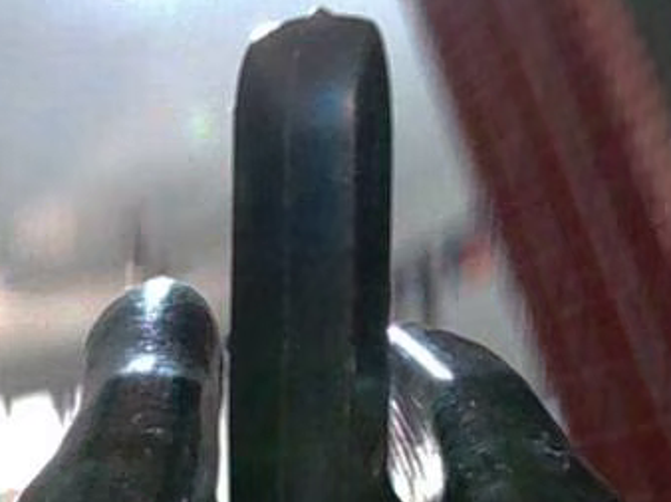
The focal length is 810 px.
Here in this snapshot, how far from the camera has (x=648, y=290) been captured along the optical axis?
623mm

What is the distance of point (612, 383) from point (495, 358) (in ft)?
1.973

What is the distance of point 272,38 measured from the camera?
78 mm

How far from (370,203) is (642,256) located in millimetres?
596

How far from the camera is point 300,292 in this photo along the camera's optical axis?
0.227 ft

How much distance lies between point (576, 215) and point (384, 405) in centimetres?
62.2

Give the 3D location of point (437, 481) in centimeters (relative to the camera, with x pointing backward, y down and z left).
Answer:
(-6.9, 2.0, -0.9)

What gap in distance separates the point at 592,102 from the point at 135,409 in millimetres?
641

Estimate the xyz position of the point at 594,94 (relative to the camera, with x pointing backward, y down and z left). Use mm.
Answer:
(-655, -120, -197)

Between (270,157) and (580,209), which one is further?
(580,209)

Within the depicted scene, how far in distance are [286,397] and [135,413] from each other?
0.042ft

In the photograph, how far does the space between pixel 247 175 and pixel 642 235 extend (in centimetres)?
59.8

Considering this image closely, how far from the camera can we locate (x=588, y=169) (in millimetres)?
656

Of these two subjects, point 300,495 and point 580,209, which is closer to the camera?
point 300,495

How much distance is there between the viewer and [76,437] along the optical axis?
0.063m

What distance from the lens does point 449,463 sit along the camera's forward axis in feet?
0.227

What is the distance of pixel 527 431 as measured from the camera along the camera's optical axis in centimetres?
7.1

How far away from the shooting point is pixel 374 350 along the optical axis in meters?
0.070

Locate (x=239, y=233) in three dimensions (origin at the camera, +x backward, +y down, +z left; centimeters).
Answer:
(-7.4, -0.2, 0.9)

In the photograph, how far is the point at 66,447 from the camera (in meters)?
0.063
